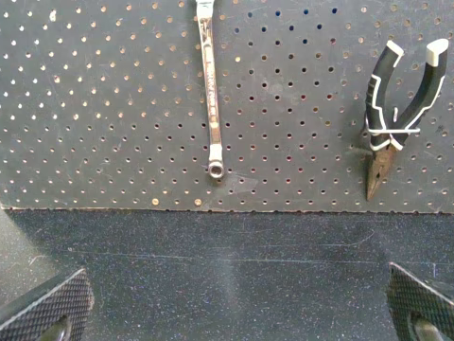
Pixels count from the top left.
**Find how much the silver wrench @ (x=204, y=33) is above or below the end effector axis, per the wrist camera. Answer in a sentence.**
The silver wrench @ (x=204, y=33) is 62 mm up.

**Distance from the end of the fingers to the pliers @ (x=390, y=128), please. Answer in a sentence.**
That's about 261 mm.

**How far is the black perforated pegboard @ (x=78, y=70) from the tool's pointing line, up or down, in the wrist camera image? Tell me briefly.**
Target offset 25 mm up.

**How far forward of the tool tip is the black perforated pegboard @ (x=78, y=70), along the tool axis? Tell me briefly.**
Around 255 mm to go.

